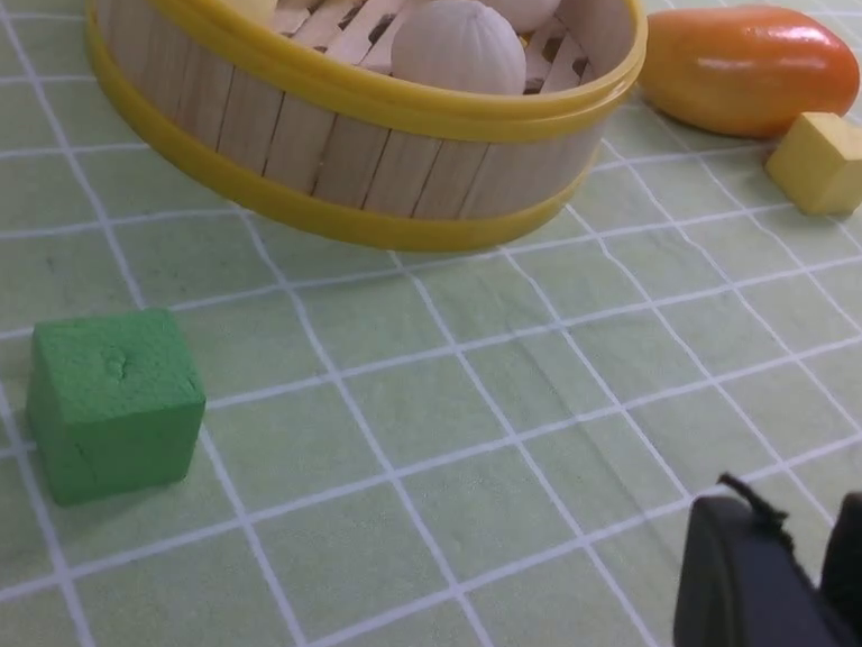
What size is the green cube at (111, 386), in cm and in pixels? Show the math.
Actual size: about 4.6 cm
Edge pixels: (96, 318), (135, 489)
Apparent size = sqrt((135 - 96)^2 + (489 - 318)^2) = 175 px
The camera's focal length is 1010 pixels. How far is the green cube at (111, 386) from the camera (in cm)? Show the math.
Depth = focal length * actual size / apparent size = 1010 * 4.6 / 175 = 26.5 cm
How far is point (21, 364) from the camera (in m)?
0.284
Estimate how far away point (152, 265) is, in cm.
32.6
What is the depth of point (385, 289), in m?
0.353
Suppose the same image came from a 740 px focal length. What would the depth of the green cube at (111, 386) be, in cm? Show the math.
Depth = focal length * actual size / apparent size = 740 * 4.6 / 175 = 19.5 cm
